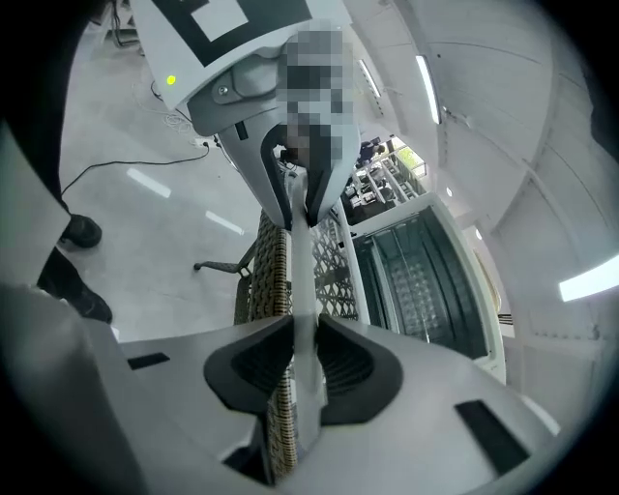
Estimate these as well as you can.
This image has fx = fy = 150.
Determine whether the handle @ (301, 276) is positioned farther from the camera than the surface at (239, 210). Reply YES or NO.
NO
